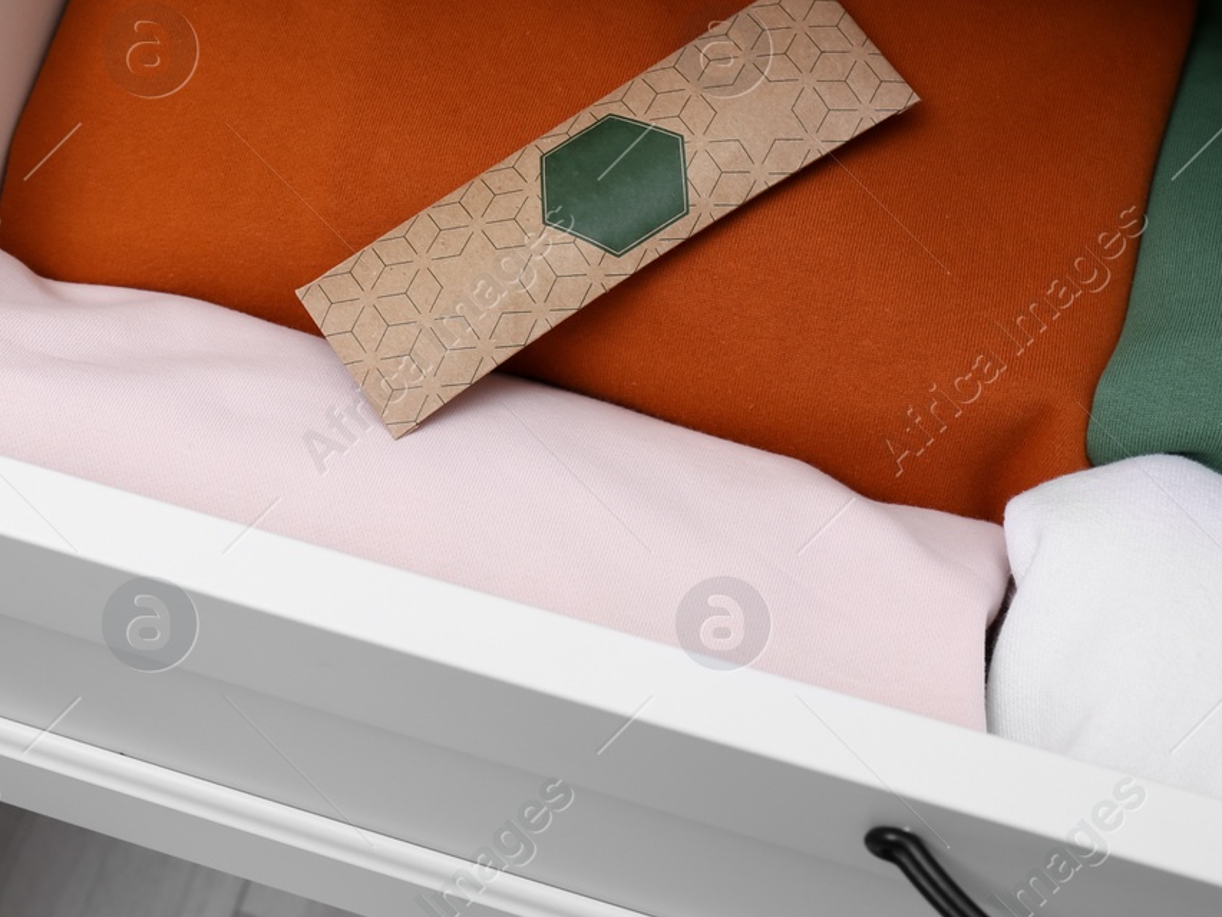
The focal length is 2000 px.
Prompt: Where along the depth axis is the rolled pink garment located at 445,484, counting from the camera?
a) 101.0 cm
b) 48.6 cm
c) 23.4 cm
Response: b

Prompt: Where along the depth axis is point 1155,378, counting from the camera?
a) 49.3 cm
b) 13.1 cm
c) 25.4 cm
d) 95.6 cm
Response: a

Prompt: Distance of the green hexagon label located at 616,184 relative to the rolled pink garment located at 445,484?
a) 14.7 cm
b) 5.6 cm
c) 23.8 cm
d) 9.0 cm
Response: d

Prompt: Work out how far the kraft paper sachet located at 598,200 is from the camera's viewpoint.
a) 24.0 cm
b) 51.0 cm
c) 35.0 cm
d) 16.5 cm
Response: b

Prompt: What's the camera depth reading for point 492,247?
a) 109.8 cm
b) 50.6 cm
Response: b

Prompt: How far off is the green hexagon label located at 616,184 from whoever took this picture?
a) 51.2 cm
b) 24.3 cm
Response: a

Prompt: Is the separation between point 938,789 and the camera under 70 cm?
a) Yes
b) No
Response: a

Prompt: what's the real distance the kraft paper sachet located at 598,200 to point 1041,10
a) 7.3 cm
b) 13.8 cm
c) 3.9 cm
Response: b

